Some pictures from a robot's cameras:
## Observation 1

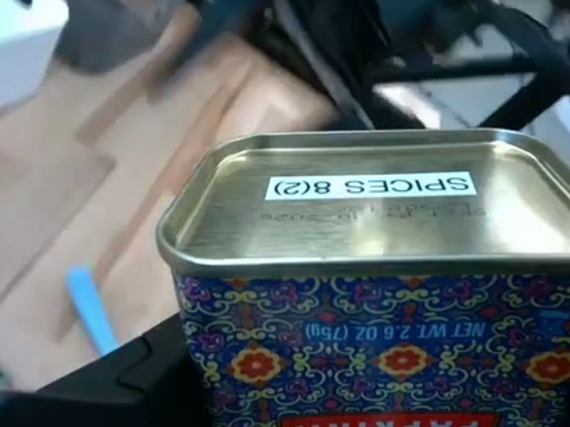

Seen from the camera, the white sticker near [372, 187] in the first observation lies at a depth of 73 mm.
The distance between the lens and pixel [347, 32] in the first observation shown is 213 mm.
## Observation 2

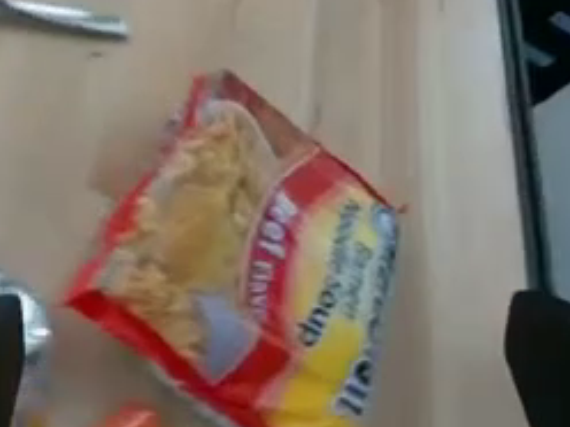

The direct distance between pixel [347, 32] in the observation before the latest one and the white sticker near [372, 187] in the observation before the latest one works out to 164 mm.
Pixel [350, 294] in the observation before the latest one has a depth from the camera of 59 mm.
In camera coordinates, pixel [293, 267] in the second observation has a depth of 256 mm.
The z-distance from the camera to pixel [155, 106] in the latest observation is 303 mm.
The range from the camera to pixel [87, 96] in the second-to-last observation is 425 mm.
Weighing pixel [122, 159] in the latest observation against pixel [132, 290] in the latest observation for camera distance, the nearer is pixel [132, 290] in the latest observation.
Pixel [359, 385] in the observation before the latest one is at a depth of 66 mm.
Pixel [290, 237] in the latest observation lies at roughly 261 mm from the camera.
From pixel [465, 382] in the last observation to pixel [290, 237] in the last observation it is 122 mm.
